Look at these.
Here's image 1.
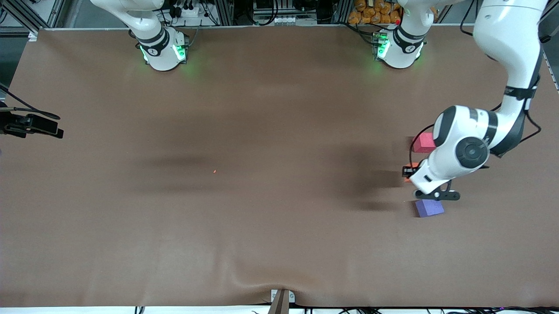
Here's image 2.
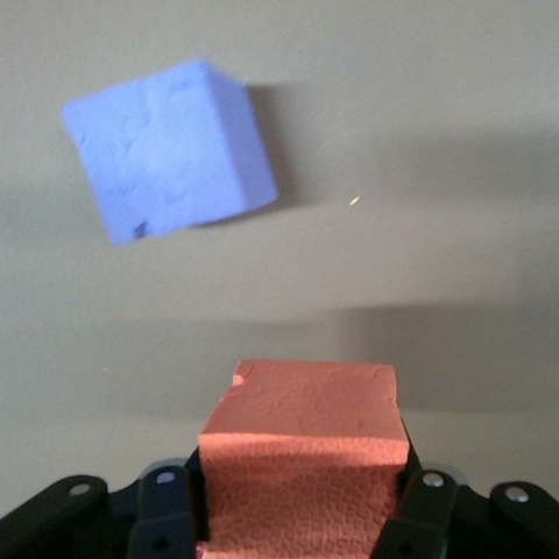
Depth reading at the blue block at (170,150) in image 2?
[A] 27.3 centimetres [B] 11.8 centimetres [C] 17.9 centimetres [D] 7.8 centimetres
[C]
